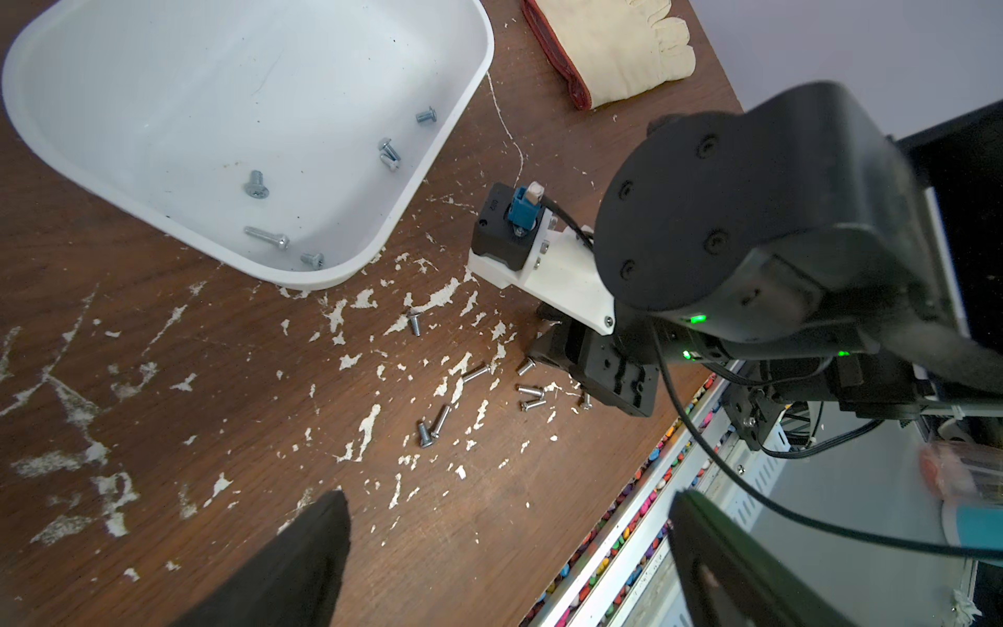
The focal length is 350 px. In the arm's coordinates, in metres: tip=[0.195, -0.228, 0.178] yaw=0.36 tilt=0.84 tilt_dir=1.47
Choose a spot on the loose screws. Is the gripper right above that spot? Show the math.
Loose screws: pixel (426, 438)
Going straight down, the gripper lands at: (398, 449)
Error right in the picture: about 0.017 m
Error up in the picture: about 0.006 m
Picture right, in the arm's axes = (cos(yaw), sin(yaw)) = (cos(0.36), sin(0.36)) = (0.936, 0.352)
Picture up, in the arm's axes = (-sin(yaw), cos(yaw)) = (-0.352, 0.936)
Move = error right * picture right + error up * picture up = 0.017 * (0.936, 0.352) + 0.006 * (-0.352, 0.936) = (0.014, 0.012) m
Target = tip + move = (0.195, -0.228) + (0.014, 0.012) = (0.209, -0.216) m
Length of the move = sqrt(0.014^2 + 0.012^2) = 0.018 m
Lined up (within 0.02 m)? 0.018 < 0.02, so yes
